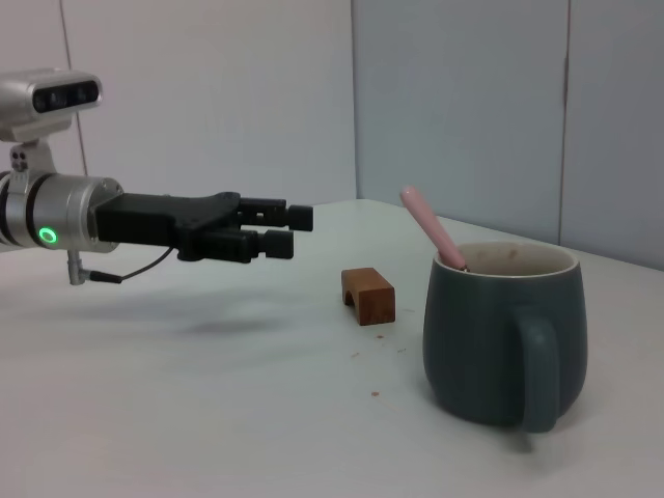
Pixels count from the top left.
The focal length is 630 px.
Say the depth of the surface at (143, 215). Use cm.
44.5 centimeters

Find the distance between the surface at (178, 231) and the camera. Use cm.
44.0 centimeters

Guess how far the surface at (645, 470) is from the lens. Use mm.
305 millimeters

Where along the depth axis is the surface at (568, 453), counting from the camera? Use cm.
32.1 centimeters

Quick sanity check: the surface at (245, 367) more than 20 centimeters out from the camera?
Yes

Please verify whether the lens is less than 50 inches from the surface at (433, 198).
Yes

